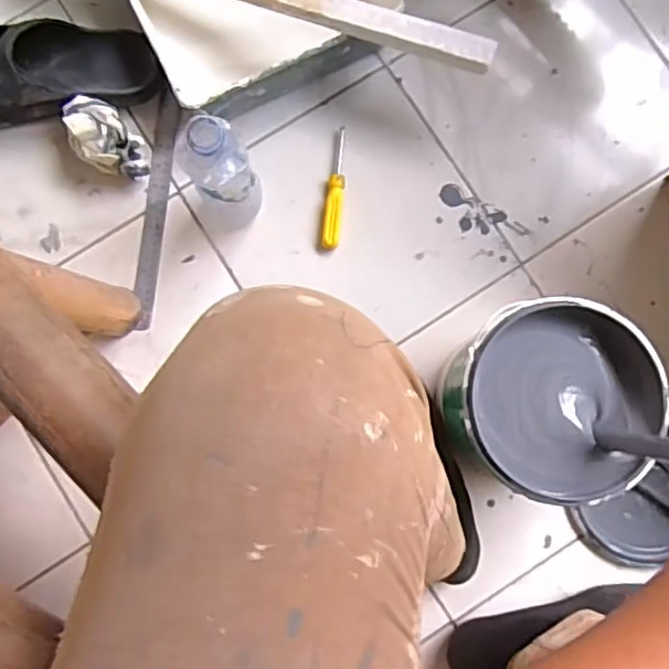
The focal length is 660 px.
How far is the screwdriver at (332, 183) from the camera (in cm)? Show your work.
Edge pixels: (342, 127), (327, 252)
Actual span across the line of sight ~ 15.3 cm
Apparent span = sqrt((342 - 327)**2 + (252 - 127)**2) = 126 px
Depth = focal length * actual span / apparent span = 660 * 15.3 / 126 = 80.1 cm
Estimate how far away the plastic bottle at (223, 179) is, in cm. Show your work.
Edge pixels: (192, 116), (244, 227)
Actual span across the line of sight ~ 12.9 cm
Apparent span = sqrt((244 - 192)**2 + (227 - 116)**2) = 123 px
Depth = focal length * actual span / apparent span = 660 * 12.9 / 123 = 69.2 cm
